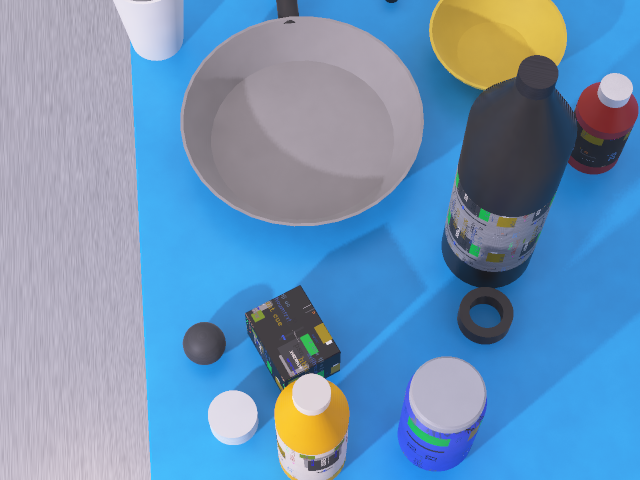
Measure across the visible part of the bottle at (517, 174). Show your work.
Actual size ≈ 8.6 cm
Endpoints: (461, 153), (557, 189)
Apparent size = √((557 − 461)² + (189 − 153)²) = 103 px
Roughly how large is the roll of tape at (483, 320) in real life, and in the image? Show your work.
Actual size ≈ 5.4 cm
Endpoints: (476, 342), (493, 289)
Apparent size = √((493 − 476)² + (342 − 289)²) = 56 px
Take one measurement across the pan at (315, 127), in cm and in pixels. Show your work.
Actual size ≈ 23.8 cm
Endpoints: (197, 68), (406, 173)
Apparent size = √((406 − 197)² + (173 − 68)²) = 234 px
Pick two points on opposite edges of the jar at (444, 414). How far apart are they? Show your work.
Actual size ≈ 6.4 cm
Endpoints: (404, 401), (479, 426)
Apparent size = √((479 − 404)² + (426 − 401)²) = 79 px
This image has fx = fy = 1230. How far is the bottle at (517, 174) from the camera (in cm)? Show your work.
Distance from the camera = focal length × actual size / apparent size = 1230 × 8.6 / 103 = 102.7 cm
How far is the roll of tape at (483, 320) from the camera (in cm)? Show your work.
Distance from the camera = focal length × actual size / apparent size = 1230 × 5.4 / 56 = 118.6 cm
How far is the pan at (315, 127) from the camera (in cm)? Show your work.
Distance from the camera = focal length × actual size / apparent size = 1230 × 23.8 / 234 = 125.1 cm
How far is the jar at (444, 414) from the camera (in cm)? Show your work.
Distance from the camera = focal length × actual size / apparent size = 1230 × 6.4 / 79 = 99.6 cm
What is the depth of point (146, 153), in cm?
124.2
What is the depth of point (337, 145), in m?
1.241
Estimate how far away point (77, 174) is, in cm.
209.8
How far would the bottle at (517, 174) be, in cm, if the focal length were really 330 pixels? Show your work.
Distance from the camera = focal length × actual size / apparent size = 330 × 8.6 / 103 = 27.6 cm
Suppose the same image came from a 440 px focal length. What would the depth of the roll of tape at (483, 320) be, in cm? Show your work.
Distance from the camera = focal length × actual size / apparent size = 440 × 5.4 / 56 = 42.4 cm
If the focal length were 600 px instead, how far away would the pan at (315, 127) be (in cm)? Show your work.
Distance from the camera = focal length × actual size / apparent size = 600 × 23.8 / 234 = 61.0 cm
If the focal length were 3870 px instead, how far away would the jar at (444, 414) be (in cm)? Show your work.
Distance from the camera = focal length × actual size / apparent size = 3870 × 6.4 / 79 = 313.5 cm
